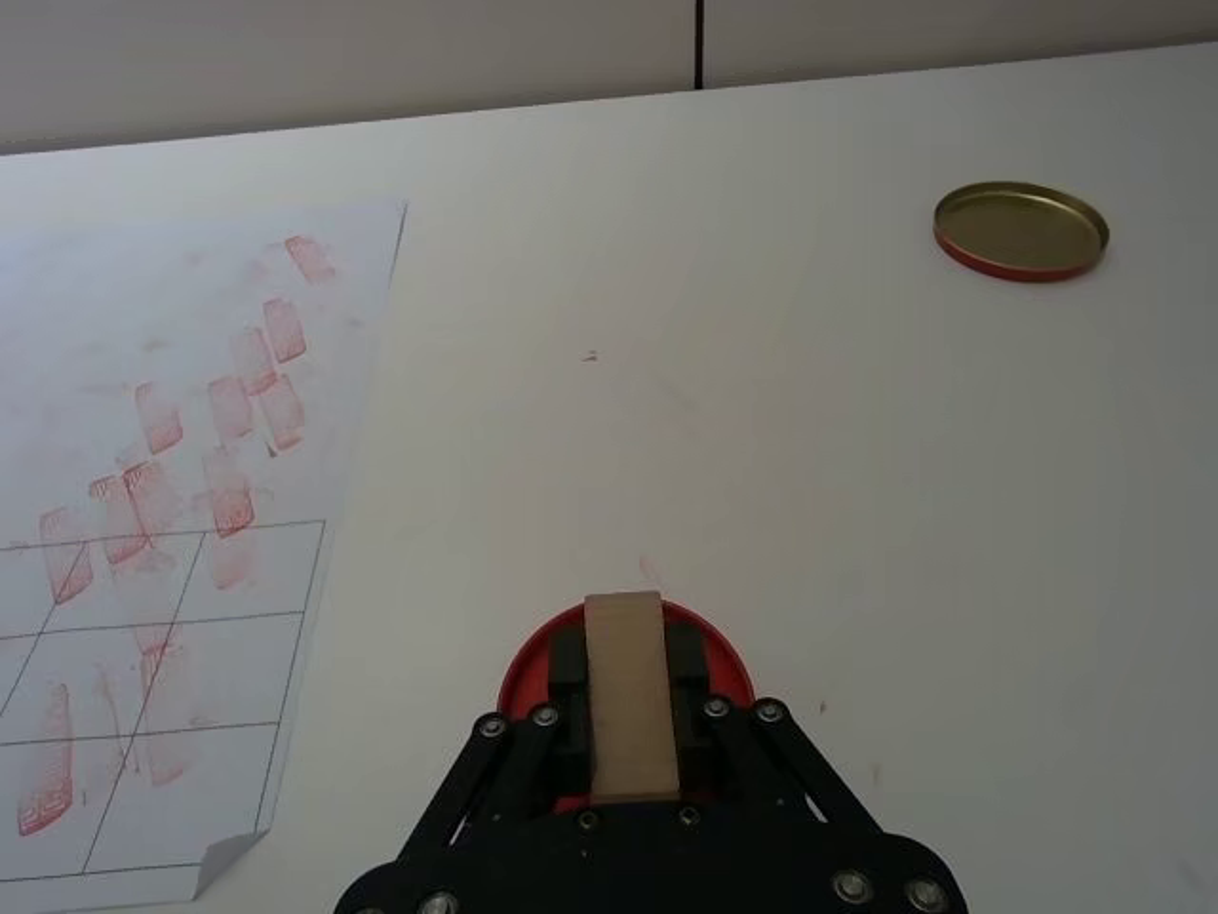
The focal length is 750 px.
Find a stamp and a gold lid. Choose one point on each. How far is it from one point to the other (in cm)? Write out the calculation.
Stamp: pixel (628, 703), depth: about 15.4 cm
Gold lid: pixel (1022, 229), depth: about 30.7 cm
Gap across the image: about 22.1 cm
Depth gap = 30.7 - 15.4 = 15.3 cm
Total distance = sqrt(gap across the image^2 + depth gap^2) = sqrt(22.1^2 + 15.3^2) = 26.9 cm
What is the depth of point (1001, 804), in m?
0.180
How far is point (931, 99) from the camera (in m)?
0.367
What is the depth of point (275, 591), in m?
0.233
